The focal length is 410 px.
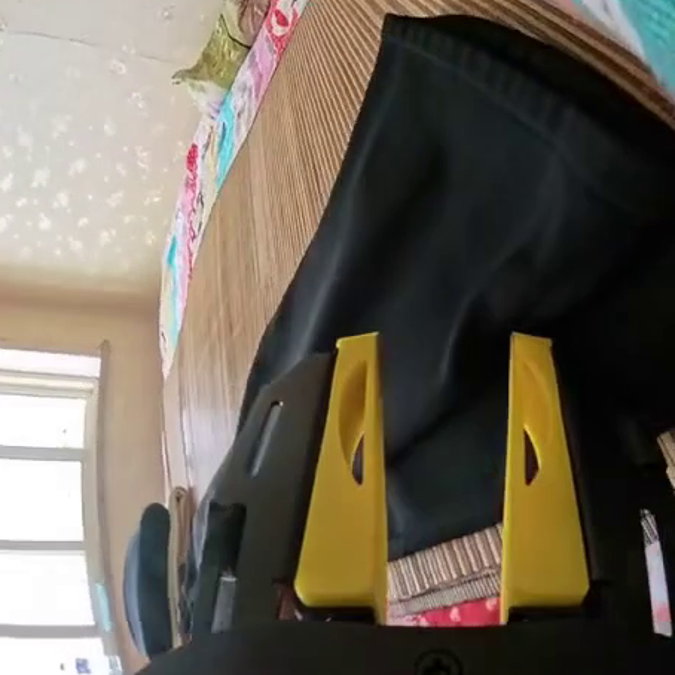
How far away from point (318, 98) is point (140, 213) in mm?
1467

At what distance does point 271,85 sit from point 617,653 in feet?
2.598

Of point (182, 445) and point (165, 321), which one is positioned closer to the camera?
point (182, 445)

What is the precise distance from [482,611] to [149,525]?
0.921 metres

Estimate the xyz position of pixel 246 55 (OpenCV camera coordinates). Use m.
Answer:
(-0.277, -0.734, 0.966)

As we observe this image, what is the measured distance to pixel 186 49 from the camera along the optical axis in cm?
112.9

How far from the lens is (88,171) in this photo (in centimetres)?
140.9

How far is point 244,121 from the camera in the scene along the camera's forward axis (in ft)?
2.646

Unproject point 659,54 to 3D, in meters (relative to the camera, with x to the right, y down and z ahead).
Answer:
(0.062, -0.061, 0.056)

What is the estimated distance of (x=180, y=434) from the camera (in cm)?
101.9

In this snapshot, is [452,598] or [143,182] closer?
[452,598]

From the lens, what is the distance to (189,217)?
122.6cm

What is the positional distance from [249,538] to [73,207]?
1.888 metres

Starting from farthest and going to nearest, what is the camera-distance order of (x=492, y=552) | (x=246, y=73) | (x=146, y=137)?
(x=146, y=137) → (x=246, y=73) → (x=492, y=552)

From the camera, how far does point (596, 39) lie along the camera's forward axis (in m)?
0.132

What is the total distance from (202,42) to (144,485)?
5.356ft

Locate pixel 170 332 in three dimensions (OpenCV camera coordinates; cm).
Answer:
(-55.7, -1.9, 134.9)

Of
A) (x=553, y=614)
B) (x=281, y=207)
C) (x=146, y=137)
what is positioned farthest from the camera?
(x=146, y=137)

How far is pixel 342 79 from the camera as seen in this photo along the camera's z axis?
0.372 meters

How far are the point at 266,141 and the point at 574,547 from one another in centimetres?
64.1

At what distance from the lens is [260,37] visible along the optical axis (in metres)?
0.872

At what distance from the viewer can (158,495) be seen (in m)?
1.628

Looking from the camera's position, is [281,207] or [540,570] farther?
[281,207]
